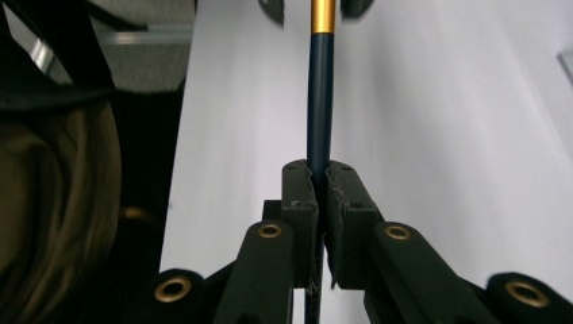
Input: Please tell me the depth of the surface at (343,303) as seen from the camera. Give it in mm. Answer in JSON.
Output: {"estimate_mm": 181}
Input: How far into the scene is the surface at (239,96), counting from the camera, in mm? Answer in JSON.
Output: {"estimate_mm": 247}
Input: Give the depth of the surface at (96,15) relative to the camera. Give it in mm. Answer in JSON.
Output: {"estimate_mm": 985}
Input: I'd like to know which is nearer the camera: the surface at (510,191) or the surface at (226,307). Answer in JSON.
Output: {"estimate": "surface at (226,307)"}
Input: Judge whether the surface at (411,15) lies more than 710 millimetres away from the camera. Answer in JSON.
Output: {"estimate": false}
